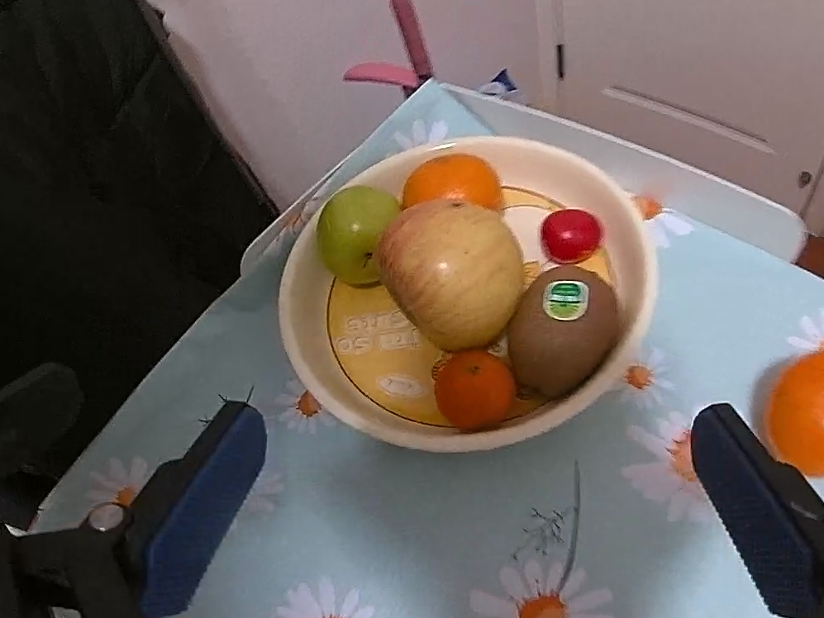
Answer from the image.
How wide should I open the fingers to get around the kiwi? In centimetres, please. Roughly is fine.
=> ~5 cm.
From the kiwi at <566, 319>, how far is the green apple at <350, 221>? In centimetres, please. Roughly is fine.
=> ~12 cm.
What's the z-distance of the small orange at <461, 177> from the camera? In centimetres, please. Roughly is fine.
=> ~28 cm.
